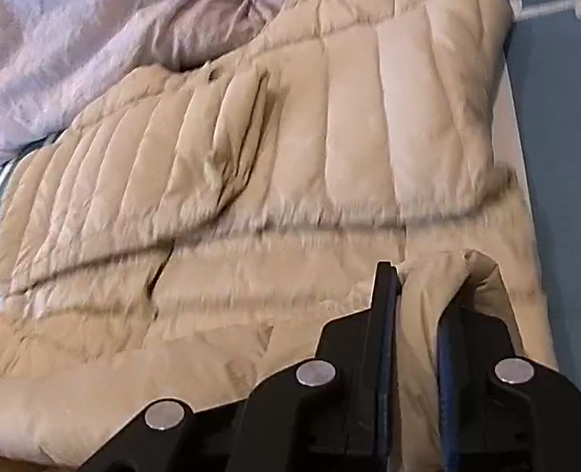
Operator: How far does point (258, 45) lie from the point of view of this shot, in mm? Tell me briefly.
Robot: Somewhere near 452 mm.
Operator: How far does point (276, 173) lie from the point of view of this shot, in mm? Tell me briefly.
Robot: Somewhere near 327 mm.
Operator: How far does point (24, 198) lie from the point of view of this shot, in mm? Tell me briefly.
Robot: Somewhere near 491 mm.
